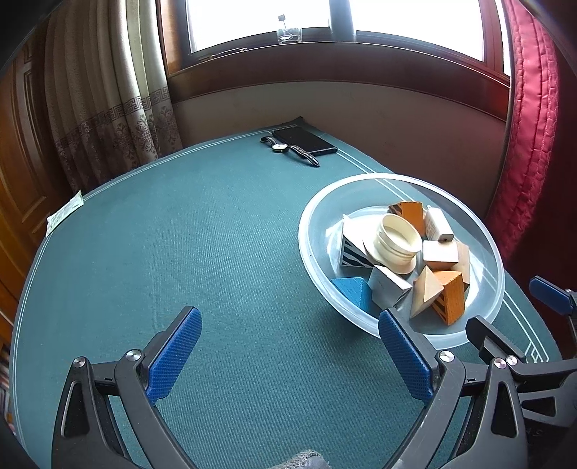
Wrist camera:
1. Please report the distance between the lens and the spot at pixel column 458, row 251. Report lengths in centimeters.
18.9
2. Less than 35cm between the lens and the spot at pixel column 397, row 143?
no
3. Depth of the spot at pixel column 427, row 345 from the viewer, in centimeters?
7.1
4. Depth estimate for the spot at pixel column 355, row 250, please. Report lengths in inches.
7.5
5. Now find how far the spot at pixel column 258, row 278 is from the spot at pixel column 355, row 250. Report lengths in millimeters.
93
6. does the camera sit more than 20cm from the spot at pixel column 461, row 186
yes
